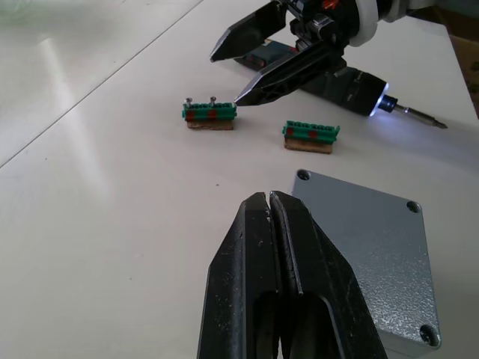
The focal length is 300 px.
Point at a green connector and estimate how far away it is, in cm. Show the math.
Position in the image: (303, 131)
Opposite edges: (283, 130), (336, 135)
Apparent size = √((336 - 283)² + (135 - 130)²) = 53 px
True size ≈ 4.7 cm
Depth = focal length · true size / apparent size = 300 · 4.7 / 53 = 26.6 cm
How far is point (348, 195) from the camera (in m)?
0.16
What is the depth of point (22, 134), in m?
0.25
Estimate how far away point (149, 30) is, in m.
0.39
